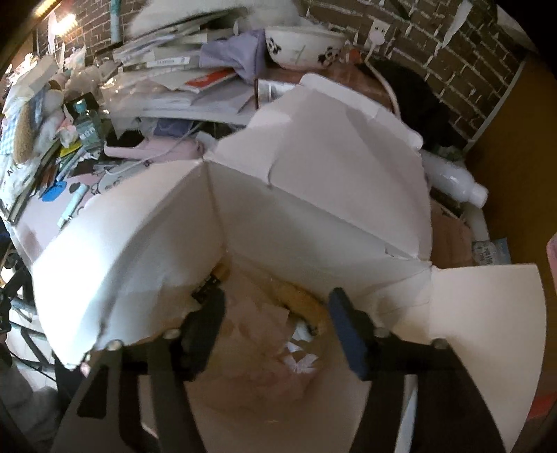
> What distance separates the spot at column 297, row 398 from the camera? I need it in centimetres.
about 15.3 centimetres
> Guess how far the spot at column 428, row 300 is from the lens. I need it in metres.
about 0.091 metres
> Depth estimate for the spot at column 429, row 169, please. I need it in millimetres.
about 261 millimetres
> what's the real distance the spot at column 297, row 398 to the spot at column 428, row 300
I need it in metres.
about 0.144 metres
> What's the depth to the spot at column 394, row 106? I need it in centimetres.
about 19.3 centimetres
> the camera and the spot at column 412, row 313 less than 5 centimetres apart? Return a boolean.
false
